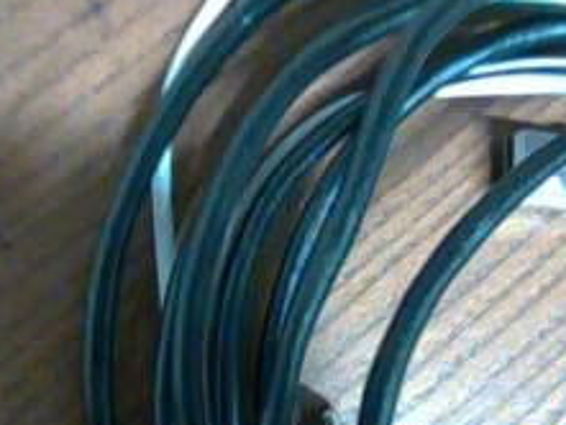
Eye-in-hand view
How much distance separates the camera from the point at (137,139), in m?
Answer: The point at (137,139) sits about 0.129 m away.
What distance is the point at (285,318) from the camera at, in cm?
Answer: Roughly 12.1 cm.
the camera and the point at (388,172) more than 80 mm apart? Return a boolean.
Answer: true
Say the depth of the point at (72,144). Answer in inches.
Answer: Its depth is about 5.1 in.
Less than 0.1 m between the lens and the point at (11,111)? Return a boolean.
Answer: false
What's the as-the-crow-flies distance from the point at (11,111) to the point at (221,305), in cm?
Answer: Just about 4.4 cm.
